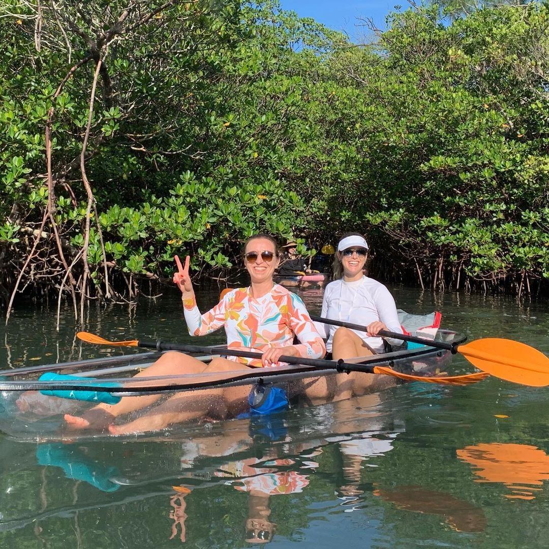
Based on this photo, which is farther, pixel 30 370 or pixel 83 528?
pixel 30 370

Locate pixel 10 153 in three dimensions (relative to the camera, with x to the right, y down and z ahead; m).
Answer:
(-2.76, -1.27, 7.51)

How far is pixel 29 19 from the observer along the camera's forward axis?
310 inches

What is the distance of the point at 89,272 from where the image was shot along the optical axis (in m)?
8.05

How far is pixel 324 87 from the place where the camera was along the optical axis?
17.0 meters

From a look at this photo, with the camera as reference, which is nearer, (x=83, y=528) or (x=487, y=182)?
(x=83, y=528)

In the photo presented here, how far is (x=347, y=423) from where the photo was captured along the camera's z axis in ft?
15.4

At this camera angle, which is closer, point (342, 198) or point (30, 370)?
point (30, 370)

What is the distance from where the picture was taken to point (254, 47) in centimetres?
1345

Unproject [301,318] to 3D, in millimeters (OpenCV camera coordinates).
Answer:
(178, 287, 4695)

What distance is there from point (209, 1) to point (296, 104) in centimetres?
334

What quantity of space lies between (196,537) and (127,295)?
8.99 m

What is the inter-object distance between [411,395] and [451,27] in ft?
45.4

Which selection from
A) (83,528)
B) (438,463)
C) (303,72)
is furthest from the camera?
(303,72)

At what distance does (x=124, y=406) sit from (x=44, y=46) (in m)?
5.74

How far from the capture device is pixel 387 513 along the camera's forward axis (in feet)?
10.6

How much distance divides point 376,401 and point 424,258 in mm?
9901

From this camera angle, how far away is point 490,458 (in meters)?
4.02

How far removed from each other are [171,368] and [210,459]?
2.21 feet

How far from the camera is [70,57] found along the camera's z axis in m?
7.62

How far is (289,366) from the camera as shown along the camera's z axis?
4.61m

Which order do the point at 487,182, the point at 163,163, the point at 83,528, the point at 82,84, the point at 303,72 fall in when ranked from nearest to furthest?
the point at 83,528 → the point at 82,84 → the point at 163,163 → the point at 487,182 → the point at 303,72

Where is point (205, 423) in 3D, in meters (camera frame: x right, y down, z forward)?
(-0.43, 0.91, 4.41)
